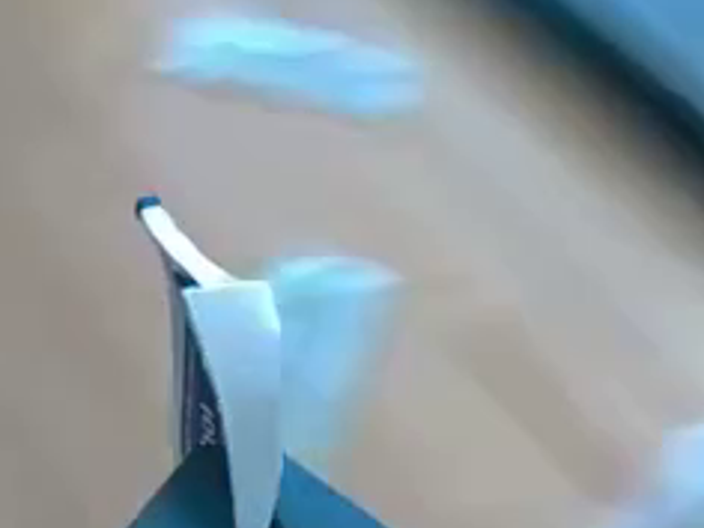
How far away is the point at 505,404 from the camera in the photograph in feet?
1.057

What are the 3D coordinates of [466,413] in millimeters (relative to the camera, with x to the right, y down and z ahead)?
(35, 47, 315)

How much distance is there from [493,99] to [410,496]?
188 mm

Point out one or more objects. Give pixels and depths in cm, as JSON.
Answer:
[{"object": "small white packet", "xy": [228, 389], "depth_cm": 9.7}]

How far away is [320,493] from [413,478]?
0.208m

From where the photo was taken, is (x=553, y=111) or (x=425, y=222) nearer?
(x=425, y=222)

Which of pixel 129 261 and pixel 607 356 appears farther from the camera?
pixel 607 356

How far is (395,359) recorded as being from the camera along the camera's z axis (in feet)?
1.052

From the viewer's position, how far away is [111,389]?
28.3 cm

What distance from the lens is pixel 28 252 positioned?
1.000 ft

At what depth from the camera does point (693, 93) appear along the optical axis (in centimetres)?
43.4

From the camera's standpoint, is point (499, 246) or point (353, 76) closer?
point (499, 246)

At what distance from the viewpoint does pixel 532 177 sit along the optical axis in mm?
393

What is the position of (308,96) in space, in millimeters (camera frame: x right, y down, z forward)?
(-19, -65, 388)

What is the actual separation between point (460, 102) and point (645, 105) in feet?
0.262

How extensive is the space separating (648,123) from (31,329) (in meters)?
0.270

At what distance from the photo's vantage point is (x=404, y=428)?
1.001ft

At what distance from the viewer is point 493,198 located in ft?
1.248
